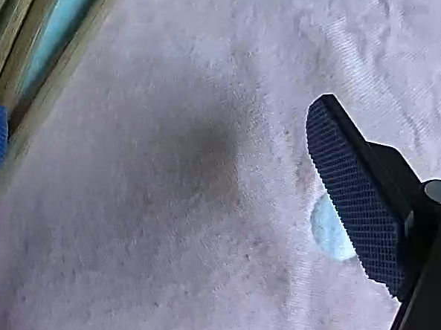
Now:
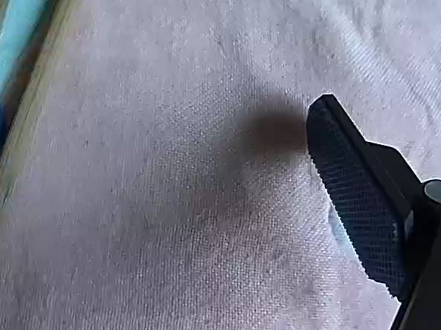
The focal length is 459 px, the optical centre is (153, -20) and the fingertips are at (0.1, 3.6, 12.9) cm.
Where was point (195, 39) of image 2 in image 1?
[213, 49]
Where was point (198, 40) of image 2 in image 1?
[214, 49]
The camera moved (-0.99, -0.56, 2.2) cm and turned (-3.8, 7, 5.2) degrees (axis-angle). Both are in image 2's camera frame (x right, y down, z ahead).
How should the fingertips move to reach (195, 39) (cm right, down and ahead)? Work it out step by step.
In image 1: (213, 49)
Lens distortion: small
Without the rotation = (213, 49) rotated by (3.8, -7, -5.2) degrees = (161, 15)
Parallax in x = 161 - 195 = -34 px
Pixels from centre = 161 - 153 = 8 px
Depth = (focal length · move right - pixels from centre · move ahead) / parallax = (459 · (-0.99) - 8 · 2.2) / (-34) = (-454.41 - 17.6) / (-34) = -472.01 / (-34) = 13.9 cm
Right of the camera = (x - centre x) · depth / focal length = (195 - 153) · 13.9 / 459 = 1.3 cm
Down from the camera = (y - centre y) · depth / focal length = (39 - (-20)) · 13.9 / 459 = 1.8 cm
From the fingertips = (right, down, depth) - fingertips = (1.3, 1.8, 13.9) - (0.1, 3.6, 12.9) = (1.2, -1.8, 1.0) cm
Would closing now pinch that exact spot? maybe
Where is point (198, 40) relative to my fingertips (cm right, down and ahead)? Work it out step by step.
In image 1: (214, 49)
Lens distortion: small
Without the rotation = (214, 49) rotated by (3.8, -7, -5.2) degrees = (162, 14)
Parallax in x = 162 - 198 = -36 px
Pixels from centre = 162 - 153 = 9 px
Depth = (focal length · move right - pixels from centre · move ahead) / parallax = (459 · (-0.99) - 9 · 2.2) / (-36) = (-454.41 - 19.8) / (-36) = -474.21 / (-36) = 13.2 cm
Right of the camera = (x - centre x) · depth / focal length = (198 - 153) · 13.2 / 459 = 1.3 cm
Down from the camera = (y - centre y) · depth / focal length = (40 - (-20)) · 13.2 / 459 = 1.7 cm
From the fingertips = (right, down, depth) - fingertips = (1.3, 1.7, 13.2) - (0.1, 3.6, 12.9) = (1.2, -1.9, 0.3) cm
Would closing now pinch that exact spot? maybe
